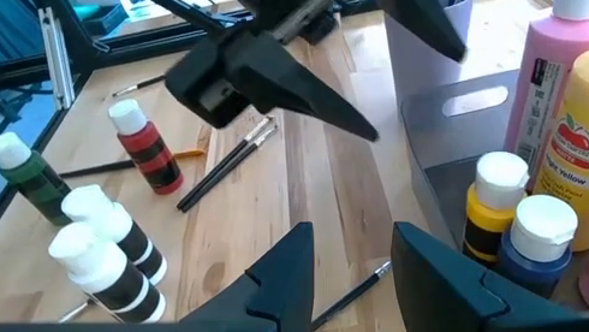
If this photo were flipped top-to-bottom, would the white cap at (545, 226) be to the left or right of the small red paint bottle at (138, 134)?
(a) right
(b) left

a

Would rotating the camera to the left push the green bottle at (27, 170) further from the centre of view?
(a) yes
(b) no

b

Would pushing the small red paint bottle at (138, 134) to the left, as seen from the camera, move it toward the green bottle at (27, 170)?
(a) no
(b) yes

b

